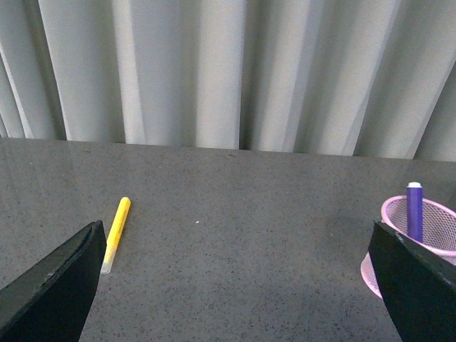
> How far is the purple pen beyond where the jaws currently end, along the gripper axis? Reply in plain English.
Still 228 millimetres.
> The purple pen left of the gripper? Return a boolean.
false
